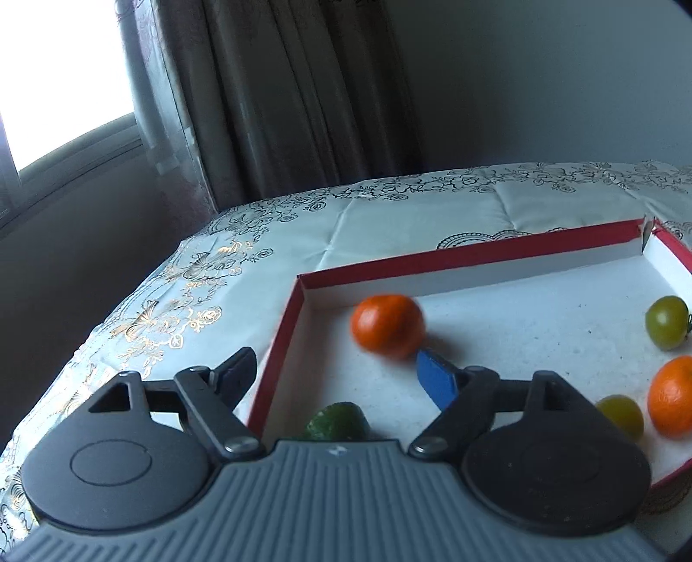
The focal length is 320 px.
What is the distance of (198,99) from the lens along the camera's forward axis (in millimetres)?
530

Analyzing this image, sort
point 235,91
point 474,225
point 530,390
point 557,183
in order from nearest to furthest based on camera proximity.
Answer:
point 530,390 → point 474,225 → point 557,183 → point 235,91

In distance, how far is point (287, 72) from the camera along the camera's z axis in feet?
2.166

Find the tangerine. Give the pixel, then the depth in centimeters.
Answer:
(386,324), 17.6 centimeters

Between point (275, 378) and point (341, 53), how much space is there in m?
1.037

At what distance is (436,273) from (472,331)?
5.4 cm

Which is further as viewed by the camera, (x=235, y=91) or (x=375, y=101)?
(x=375, y=101)

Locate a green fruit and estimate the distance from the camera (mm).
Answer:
(337, 421), 135 mm

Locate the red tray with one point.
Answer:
(475, 255)

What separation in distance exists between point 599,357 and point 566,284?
7.2 centimetres

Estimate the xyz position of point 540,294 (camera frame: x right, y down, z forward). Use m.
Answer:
(0.148, 0.015, 0.200)

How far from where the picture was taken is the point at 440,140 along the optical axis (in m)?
1.089

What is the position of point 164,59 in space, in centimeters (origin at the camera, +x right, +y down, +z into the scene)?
(-34.4, -42.7, 46.6)

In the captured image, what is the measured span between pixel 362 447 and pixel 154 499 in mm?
44

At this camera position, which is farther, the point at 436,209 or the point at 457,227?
the point at 436,209

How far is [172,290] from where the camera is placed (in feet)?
1.196

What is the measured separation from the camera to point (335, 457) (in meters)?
0.058

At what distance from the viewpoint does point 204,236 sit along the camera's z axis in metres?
0.489

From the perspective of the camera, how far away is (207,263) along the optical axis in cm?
40.8

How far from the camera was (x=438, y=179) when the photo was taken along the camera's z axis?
1.509 feet
